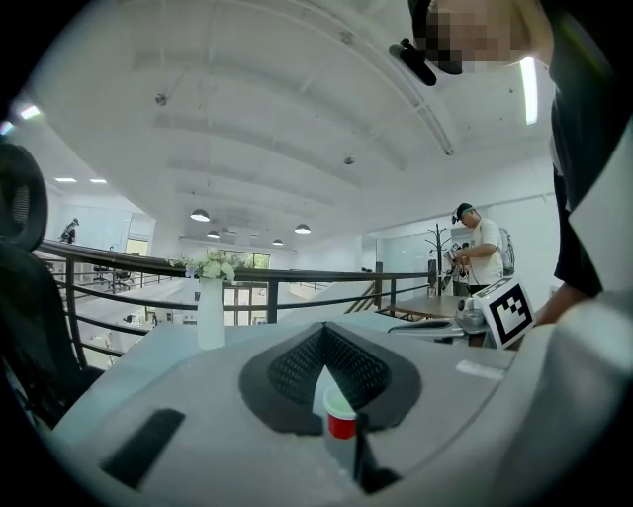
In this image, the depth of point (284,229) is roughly 6.9 m.
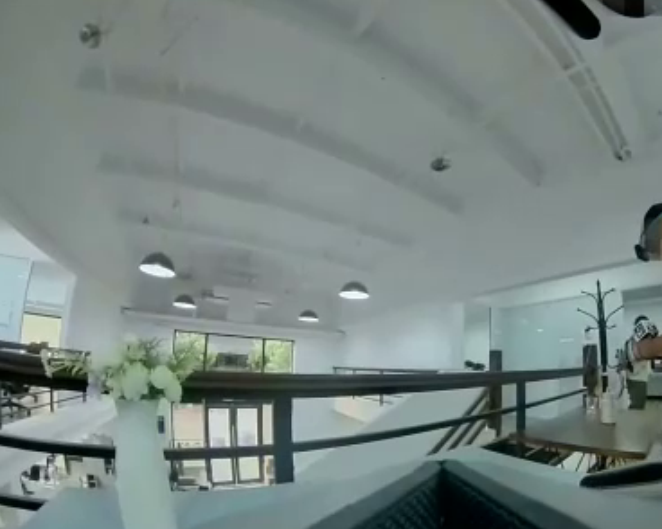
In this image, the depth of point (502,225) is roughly 3.7 m.
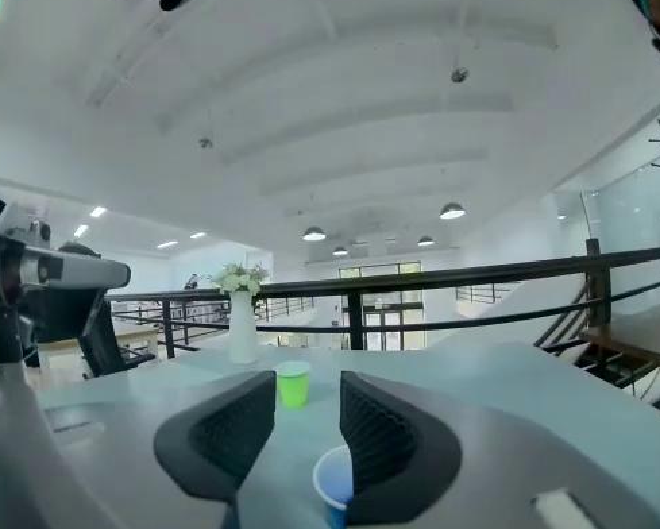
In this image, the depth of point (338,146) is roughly 3.8 m.
